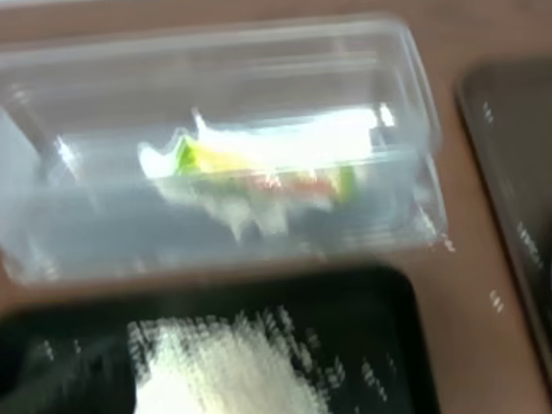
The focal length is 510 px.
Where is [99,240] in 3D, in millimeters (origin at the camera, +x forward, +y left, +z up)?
(383, 123, -23)

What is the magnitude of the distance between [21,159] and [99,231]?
0.11m

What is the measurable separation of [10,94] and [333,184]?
0.26 m

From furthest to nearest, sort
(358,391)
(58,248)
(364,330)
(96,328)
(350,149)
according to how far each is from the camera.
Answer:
(350,149)
(58,248)
(96,328)
(364,330)
(358,391)

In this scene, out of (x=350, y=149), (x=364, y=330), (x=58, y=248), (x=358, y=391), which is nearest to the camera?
(x=358, y=391)

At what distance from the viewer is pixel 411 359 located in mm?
319

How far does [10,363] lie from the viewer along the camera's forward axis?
13.87 inches

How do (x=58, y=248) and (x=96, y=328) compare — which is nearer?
(x=96, y=328)

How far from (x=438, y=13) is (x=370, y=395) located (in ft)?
1.34

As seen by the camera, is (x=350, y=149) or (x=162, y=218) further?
(x=350, y=149)

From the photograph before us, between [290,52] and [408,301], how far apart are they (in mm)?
208

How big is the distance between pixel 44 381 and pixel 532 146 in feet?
1.38

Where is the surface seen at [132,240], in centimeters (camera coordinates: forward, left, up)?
(38.1, 10.0, -2.4)

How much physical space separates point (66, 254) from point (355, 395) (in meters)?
0.23

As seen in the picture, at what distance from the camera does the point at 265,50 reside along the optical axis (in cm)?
39.2

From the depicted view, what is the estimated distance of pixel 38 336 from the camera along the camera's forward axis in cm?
36.3

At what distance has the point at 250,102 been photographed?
44.1 centimetres

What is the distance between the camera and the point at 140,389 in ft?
1.12

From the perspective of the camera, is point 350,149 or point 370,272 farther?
point 350,149

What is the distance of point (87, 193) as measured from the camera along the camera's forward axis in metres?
0.33

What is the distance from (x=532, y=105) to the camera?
43.3cm

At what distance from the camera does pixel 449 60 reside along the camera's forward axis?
48.4cm

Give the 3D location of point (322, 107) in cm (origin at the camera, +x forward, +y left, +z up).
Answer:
(44.4, -4.2, 8.8)
